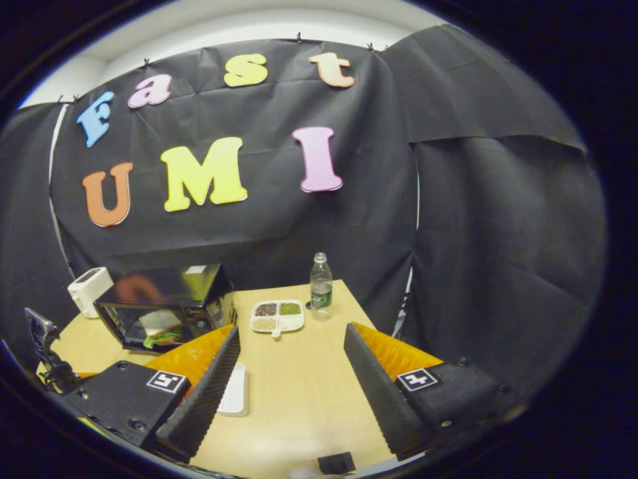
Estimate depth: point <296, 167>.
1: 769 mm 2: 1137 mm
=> 1: 769 mm
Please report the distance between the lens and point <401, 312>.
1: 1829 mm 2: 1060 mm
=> 2: 1060 mm
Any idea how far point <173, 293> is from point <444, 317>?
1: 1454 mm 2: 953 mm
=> 2: 953 mm
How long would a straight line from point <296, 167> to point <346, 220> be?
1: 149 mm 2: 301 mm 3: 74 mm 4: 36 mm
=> 2: 301 mm
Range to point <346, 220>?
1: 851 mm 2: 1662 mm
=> 1: 851 mm
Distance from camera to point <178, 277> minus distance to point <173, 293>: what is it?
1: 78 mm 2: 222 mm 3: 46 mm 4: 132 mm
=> 1: 78 mm
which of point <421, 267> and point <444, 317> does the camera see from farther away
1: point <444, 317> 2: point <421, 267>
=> 2: point <421, 267>
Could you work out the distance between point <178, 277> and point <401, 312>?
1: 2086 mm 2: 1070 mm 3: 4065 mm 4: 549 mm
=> 2: 1070 mm
